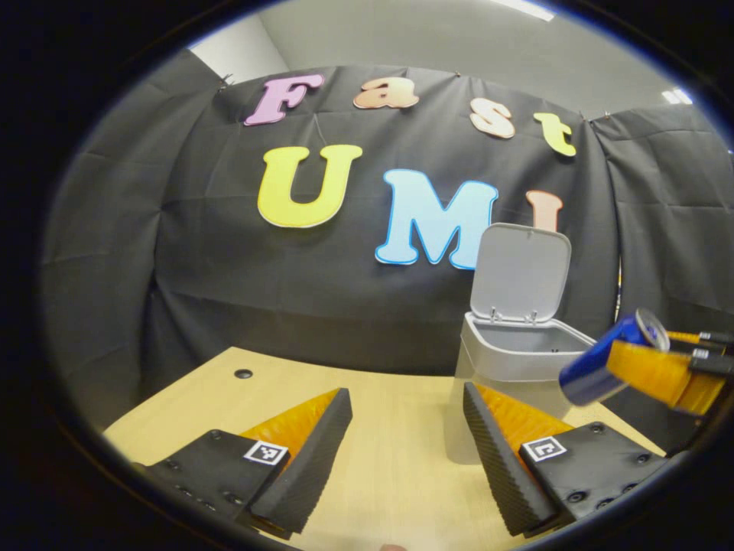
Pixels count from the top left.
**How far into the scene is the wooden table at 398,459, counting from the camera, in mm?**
~348 mm

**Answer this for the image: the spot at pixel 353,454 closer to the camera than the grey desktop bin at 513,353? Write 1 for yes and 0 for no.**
0

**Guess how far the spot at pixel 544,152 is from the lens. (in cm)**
~63.3 cm

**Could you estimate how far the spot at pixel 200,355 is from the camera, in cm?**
~78.4 cm

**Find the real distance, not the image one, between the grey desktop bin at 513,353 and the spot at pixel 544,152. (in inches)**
~35.0 in

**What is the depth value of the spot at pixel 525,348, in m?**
~0.411 m

